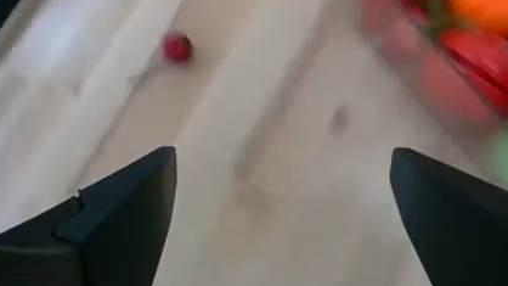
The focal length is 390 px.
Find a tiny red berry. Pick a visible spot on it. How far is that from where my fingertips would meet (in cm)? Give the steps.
Where the fingertips would meet: pixel (285, 163), depth ≈ 11.0 cm
Tiny red berry: pixel (179, 49), depth ≈ 28.9 cm
Forward = object depth − fingertip depth = 28.9 − 11.0 = 17.9 cm
Right of the fingertips ≈ -6.1 cm
Down from the fingertips ≈ -5.2 cm
Total distance = √(forward² + right² + down²) = √(17.9² + (-6.1)² + (-5.2)²) = 19.6 cm
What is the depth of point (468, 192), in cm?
7.7
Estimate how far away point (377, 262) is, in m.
0.244
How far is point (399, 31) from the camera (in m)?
0.261
